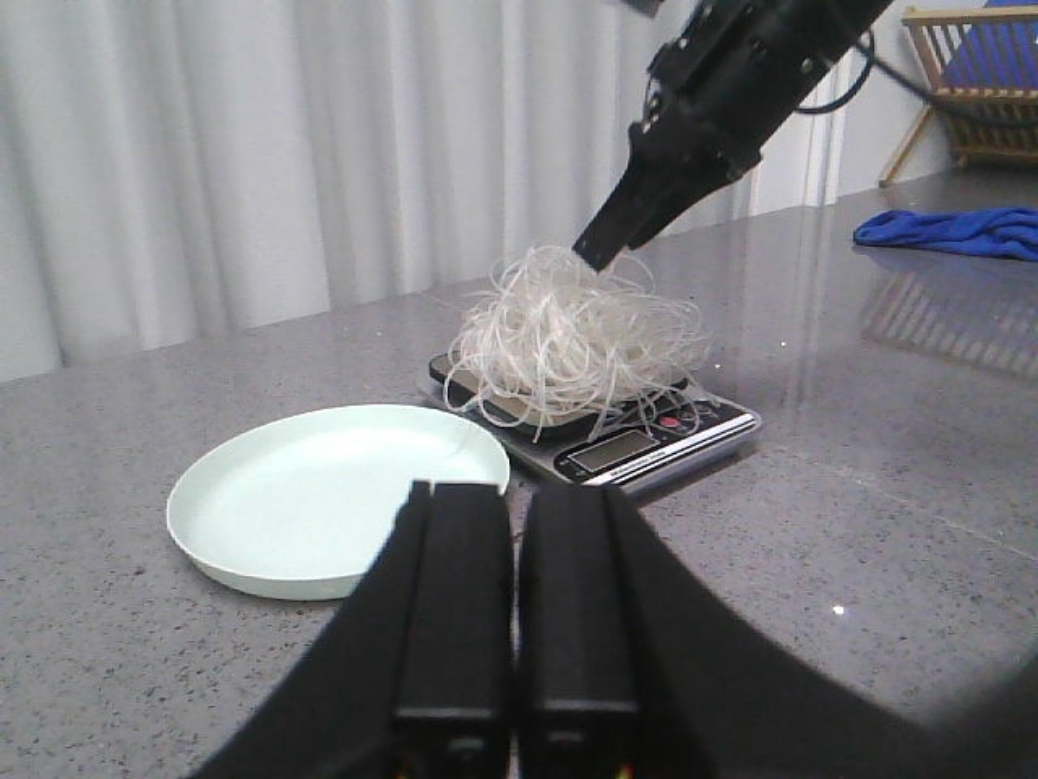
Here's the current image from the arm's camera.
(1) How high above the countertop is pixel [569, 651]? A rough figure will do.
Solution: 7 inches.
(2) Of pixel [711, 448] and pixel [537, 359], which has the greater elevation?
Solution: Pixel [537, 359].
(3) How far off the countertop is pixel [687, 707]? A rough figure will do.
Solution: 8 inches.
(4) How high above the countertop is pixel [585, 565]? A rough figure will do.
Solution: 7 inches.
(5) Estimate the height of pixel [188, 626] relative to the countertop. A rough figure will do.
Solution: 0 inches.
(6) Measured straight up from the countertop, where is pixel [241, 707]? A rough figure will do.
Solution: 0 inches.
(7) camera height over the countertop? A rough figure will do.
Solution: 10 inches.
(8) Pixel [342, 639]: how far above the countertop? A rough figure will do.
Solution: 7 inches.
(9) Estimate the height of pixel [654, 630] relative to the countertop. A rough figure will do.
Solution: 7 inches.
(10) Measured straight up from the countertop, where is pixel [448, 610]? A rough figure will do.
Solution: 7 inches.
